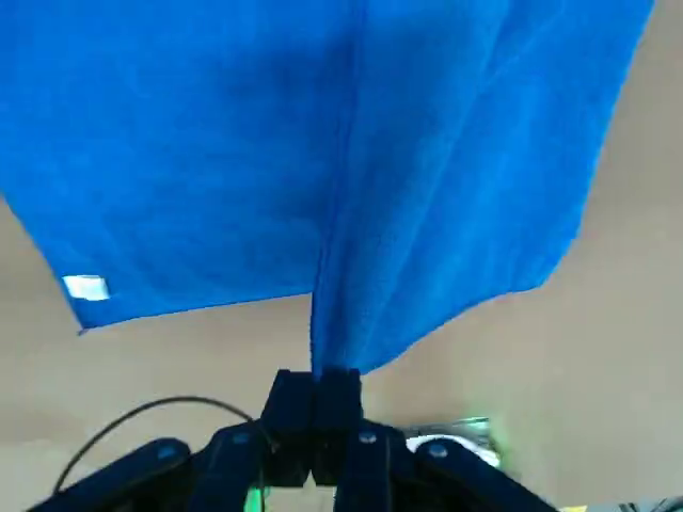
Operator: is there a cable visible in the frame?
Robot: Yes, a dark one.
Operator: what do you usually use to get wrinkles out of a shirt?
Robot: An iron
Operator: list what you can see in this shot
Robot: A blue cloth with a white tag, a black gripper, a dark cable, a shiny object partly hidden behind the gripper, and a beige surface.
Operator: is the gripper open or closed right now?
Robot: The gripper is closed.
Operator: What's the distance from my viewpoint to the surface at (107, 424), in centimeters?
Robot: 48.3
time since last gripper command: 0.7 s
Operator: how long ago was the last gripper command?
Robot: 0.7 s
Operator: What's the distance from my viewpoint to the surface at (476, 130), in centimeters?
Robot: 28.4
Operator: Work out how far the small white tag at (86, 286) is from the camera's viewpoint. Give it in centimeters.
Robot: 36.1
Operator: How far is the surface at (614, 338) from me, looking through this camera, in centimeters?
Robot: 44.3
